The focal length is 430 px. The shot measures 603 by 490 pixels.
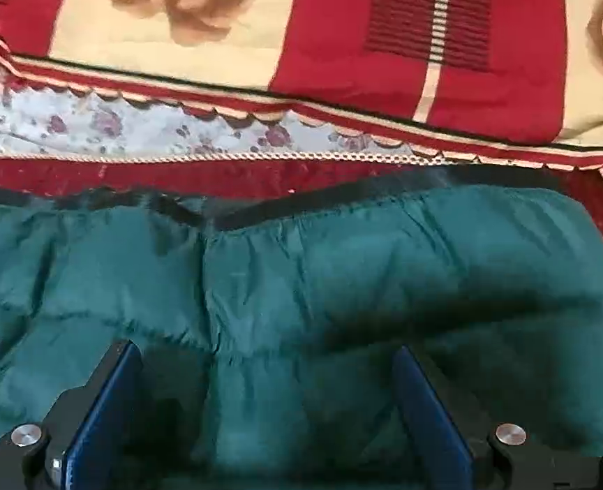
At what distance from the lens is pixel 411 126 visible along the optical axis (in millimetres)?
377

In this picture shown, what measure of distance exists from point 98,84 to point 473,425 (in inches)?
17.92

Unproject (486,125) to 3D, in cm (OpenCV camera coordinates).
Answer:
(17.2, -10.8, 36.3)

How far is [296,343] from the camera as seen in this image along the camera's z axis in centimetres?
13.6

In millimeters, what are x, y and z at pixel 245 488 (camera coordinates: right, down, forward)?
(-14, 67, 104)

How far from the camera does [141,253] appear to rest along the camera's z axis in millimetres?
150

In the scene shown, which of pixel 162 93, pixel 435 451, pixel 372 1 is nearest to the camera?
pixel 435 451

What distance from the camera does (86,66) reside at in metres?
0.395

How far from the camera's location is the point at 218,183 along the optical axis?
393mm

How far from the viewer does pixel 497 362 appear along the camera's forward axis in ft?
0.391

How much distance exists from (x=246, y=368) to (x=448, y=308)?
6.8 centimetres

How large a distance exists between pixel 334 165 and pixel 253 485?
327 mm

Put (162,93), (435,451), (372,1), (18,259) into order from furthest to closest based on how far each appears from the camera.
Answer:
(162,93) → (372,1) → (18,259) → (435,451)

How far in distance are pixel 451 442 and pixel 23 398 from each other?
0.403ft

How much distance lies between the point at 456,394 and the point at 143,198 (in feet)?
0.462

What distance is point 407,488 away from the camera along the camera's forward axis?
0.332 feet

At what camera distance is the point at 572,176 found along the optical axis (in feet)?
1.167

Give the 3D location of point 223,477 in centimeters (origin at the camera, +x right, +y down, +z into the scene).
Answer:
(-2.1, 6.6, 10.9)

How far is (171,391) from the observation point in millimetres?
124

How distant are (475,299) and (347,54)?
298 mm

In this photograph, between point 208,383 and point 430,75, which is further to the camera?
point 430,75

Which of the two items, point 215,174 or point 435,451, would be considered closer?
point 435,451

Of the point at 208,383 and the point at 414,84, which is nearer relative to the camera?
the point at 208,383
